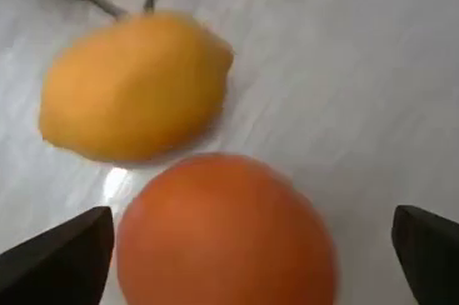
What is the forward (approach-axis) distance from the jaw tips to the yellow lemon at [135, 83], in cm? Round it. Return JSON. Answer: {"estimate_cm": 4}
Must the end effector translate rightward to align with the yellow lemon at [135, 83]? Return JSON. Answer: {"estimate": false}
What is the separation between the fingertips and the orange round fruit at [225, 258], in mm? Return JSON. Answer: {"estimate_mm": 17}
